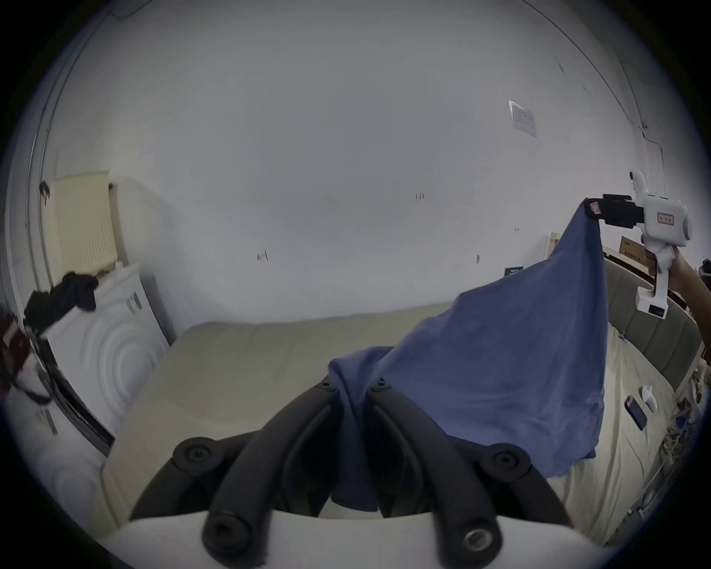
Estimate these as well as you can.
* **distance camera to the point at 311,383:** 52.6 centimetres
* **distance camera to the point at 497,162:** 73.2 centimetres
* **distance camera to the point at 444,172:** 73.6 centimetres
* **distance camera to the point at 323,360:** 61.4 centimetres
* **distance camera to the point at 345,324:** 80.3 centimetres
* **distance camera to the point at 423,229:** 82.3 centimetres
* **the point at 431,301 depth estimate:** 96.7 centimetres
